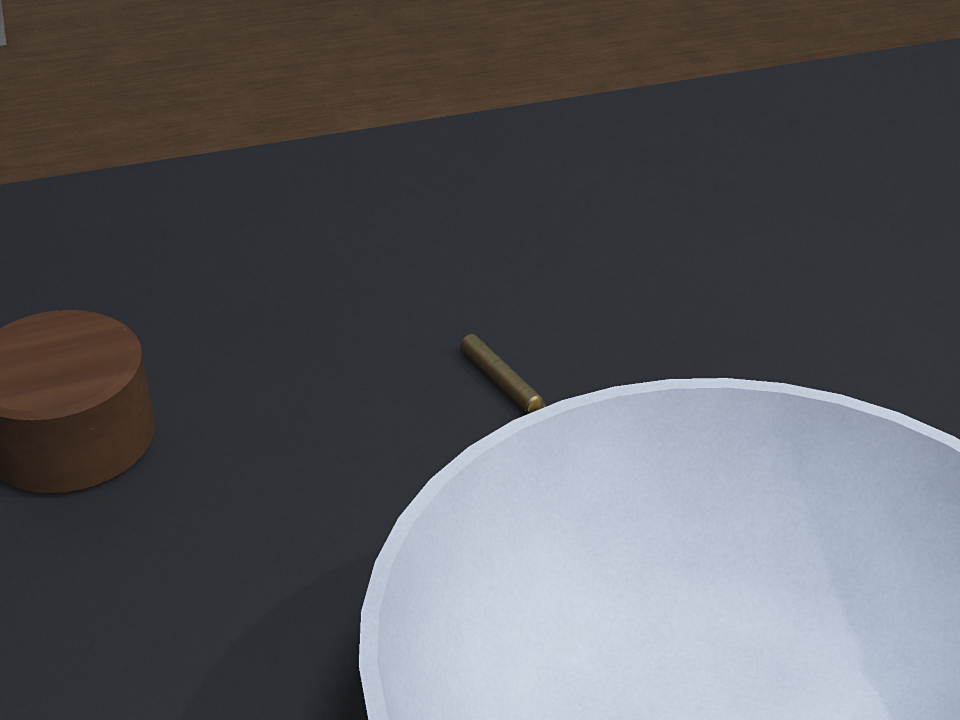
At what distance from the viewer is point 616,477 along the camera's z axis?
0.289 metres

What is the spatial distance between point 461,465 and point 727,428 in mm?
58

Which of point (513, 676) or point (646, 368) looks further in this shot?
point (646, 368)

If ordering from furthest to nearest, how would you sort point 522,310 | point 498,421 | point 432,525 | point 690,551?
1. point 522,310
2. point 498,421
3. point 690,551
4. point 432,525

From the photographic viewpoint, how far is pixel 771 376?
355mm

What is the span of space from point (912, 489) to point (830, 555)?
0.021 metres

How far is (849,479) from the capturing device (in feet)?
0.937

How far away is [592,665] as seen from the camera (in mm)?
279

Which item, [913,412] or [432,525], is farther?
[913,412]

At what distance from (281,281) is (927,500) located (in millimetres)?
183

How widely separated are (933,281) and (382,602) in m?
0.208

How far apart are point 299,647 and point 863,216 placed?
0.214m

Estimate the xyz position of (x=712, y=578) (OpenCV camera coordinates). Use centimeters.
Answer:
(4.7, 4.4, 29.0)

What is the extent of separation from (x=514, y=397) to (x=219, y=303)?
88 mm

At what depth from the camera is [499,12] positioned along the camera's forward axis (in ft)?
7.579

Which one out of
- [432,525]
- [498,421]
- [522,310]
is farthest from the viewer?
[522,310]

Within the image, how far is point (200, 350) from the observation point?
36.3 centimetres

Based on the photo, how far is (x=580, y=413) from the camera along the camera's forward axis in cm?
28.2

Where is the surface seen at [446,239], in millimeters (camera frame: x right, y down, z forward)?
(-9, -34, 402)

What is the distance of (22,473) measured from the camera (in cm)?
31.8

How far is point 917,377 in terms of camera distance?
354mm

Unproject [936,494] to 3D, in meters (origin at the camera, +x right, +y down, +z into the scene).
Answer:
(0.087, 0.026, 0.276)
